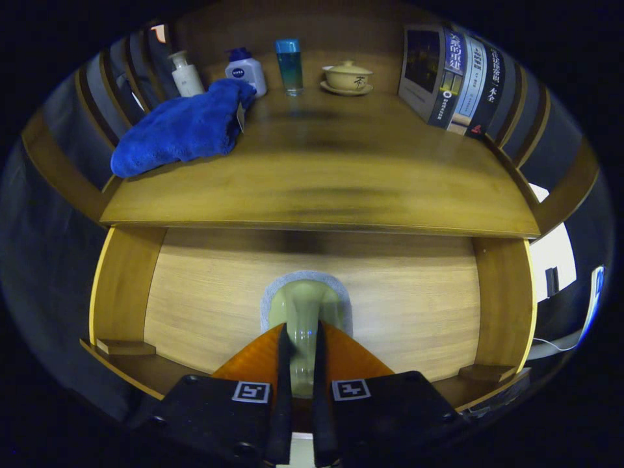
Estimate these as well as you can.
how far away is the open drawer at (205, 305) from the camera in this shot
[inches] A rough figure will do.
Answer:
Roughly 10 in from the viewpoint.
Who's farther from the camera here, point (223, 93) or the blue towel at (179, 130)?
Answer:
Probably point (223, 93).
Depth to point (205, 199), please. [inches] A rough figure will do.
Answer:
7 in from the camera.
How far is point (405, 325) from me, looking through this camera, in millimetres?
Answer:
It's roughly 229 mm from the lens.
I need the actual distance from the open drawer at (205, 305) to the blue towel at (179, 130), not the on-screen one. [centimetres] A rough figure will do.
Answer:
Somewhere around 25 cm.
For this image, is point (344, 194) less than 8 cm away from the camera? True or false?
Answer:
False
